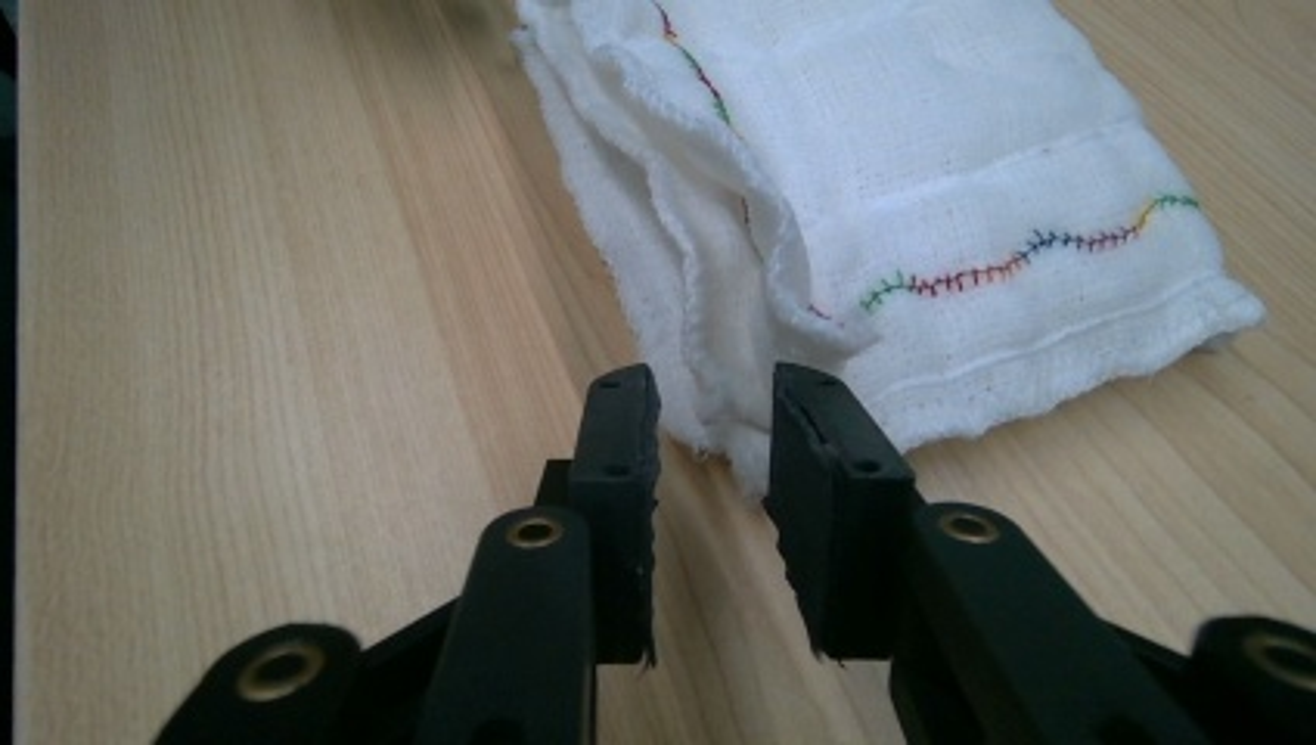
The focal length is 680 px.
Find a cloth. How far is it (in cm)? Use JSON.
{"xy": [879, 187], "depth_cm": 13.9}
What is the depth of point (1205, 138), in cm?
18.7
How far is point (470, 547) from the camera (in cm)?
12.4
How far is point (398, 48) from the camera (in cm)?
19.3
